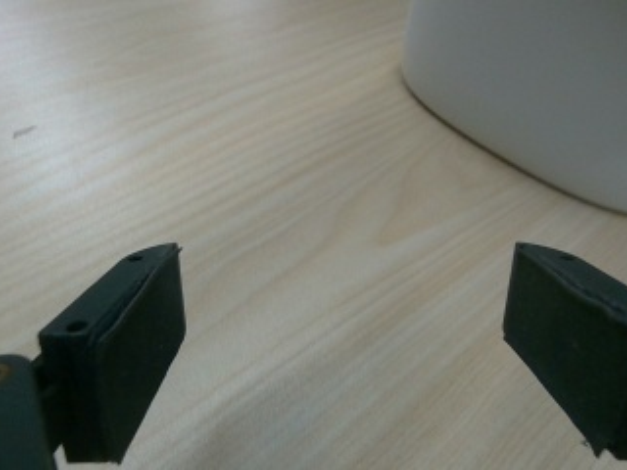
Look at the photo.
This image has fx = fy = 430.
Q: distance camera the spot at <420, 120>
A: Close to 236 mm.
Q: What's the camera depth reading for the spot at <289, 192>?
A: Roughly 195 mm from the viewpoint.
Q: how far is it the spot at <210, 306> to the spot at <55, 259>
A: 65 mm
Q: Ranking the spot at <157, 167> and the spot at <55, 259> by distance from the camera, which comes out farther?
A: My answer is the spot at <157, 167>.
